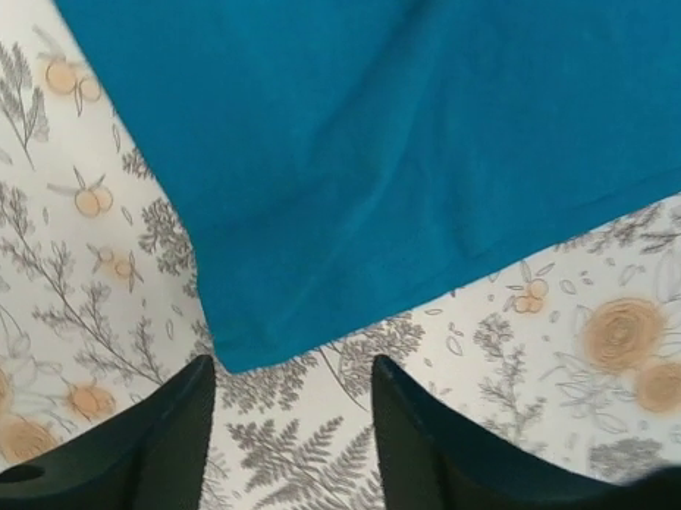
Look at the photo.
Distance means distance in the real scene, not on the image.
Measure pixel <66, 107> to pixel <502, 242>, straight line. A rough figure will do. Write numbers in words.
=> nineteen centimetres
Measure pixel <405, 459> to pixel <678, 119>, straight line. A rough figure will do. Write numbers in words.
=> twenty-two centimetres
Measure pixel <363, 238> to pixel <668, 69>, straight line. A rough figure will do. Write numbers in words.
=> fourteen centimetres
Can you tell if pixel <363, 238> is more than 38 centimetres away from the camera? Answer yes or no.
=> no
Is pixel <502, 242> nearer the camera than pixel <405, 459> is? Answer yes or no.
=> no
Depth estimate for pixel <668, 69>, please. A rough figure will do. Write numbers in words.
=> twenty-four centimetres
closest to cam between pixel <66, 107> and pixel <678, 119>?
=> pixel <66, 107>
What's the depth of pixel <52, 175> in this frame? A rough figure will do. Write numbers in words.
=> twenty-two centimetres
